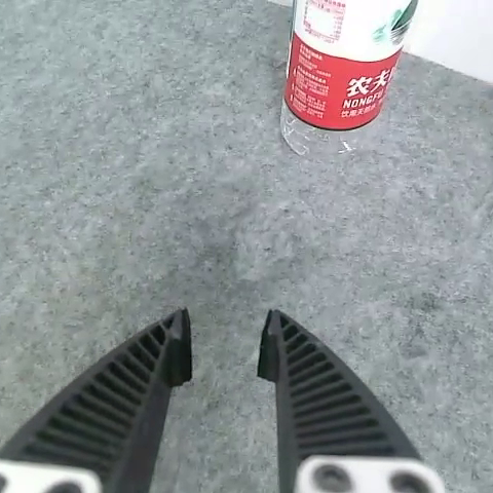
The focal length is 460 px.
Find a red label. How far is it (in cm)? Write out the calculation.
Position in the image: (334, 92)
Edge pixels: (288, 77), (385, 93)
Size in pixels = sqrt((385 - 288)**2 + (93 - 77)**2) = 98 px
Physical size ~ 5.5 cm
Depth = focal length * physical size / size in pixels = 460 * 5.5 / 98 = 25.8 cm
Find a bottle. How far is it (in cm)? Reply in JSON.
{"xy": [345, 41], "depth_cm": 22.6}
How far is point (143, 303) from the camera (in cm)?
26.9
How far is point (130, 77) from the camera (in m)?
0.35
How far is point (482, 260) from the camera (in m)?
0.28
